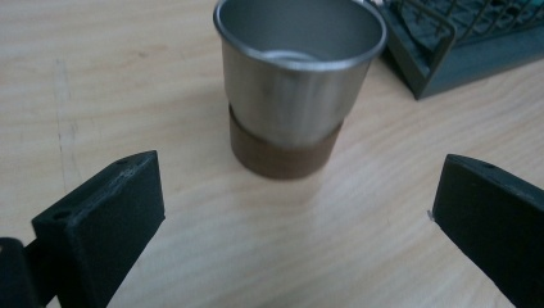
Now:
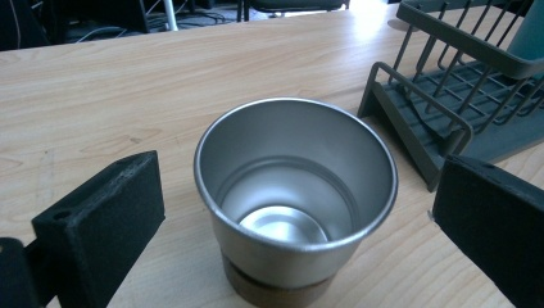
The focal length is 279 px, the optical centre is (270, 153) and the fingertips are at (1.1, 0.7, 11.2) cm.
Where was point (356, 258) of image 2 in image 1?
[350, 145]
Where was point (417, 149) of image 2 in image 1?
[407, 62]
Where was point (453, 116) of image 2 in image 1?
[440, 18]
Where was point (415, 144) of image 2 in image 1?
[405, 57]
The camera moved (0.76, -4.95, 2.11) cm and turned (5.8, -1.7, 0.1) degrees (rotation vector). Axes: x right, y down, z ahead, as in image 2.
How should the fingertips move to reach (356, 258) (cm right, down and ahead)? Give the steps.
Match in image 1: (350, 145)
Lens distortion: small
Corrected for the turn = (350, 145) rotated by (-5.8, 1.7, -0.1) degrees = (359, 173)
Disparity in y = 173 - 258 = -85 px
Pixels from centre = 173 - 153 = 20 px
Depth = (focal length * move down - pixels from centre * move ahead) / disparity = (279 * (-4.95) - 20 * 2.11) / (-85) = (-1381.05 - 42.2) / (-85) = -1423.25 / (-85) = 16.7 cm
Right of the camera = (x - centre x) * depth / focal length = (356 - 270) * 16.7 / 279 = 5.1 cm
Down from the camera = (y - centre y) * depth / focal length = (258 - 153) * 16.7 / 279 = 6.3 cm
From the fingertips = (right, down, depth) - fingertips = (5.1, 6.3, 16.7) - (1.1, 0.7, 11.2) = (4.0, 5.6, 5.5) cm
Between the fingers? no
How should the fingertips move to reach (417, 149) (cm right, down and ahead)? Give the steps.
Match in image 1: (407, 62)
Lens distortion: small
Corrected for the turn = (407, 62) rotated by (-5.8, 1.7, -0.1) degrees = (413, 91)
Disparity in y = 91 - 149 = -58 px
Pixels from centre = 91 - 153 = -62 px
Depth = (focal length * move down - pixels from centre * move ahead) / disparity = (279 * (-4.95) - (-62) * 2.11) / (-58) = (-1381.05 - (-130.82)) / (-58) = -1250.23 / (-58) = 21.6 cm
Right of the camera = (x - centre x) * depth / focal length = (417 - 270) * 21.6 / 279 = 11.4 cm
Down from the camera = (y - centre y) * depth / focal length = (149 - 153) * 21.6 / 279 = -0.3 cm
From the fingertips = (right, down, depth) - fingertips = (11.4, -0.3, 21.6) - (1.1, 0.7, 11.2) = (10.3, -1.0, 10.4) cm
Between the fingers? no
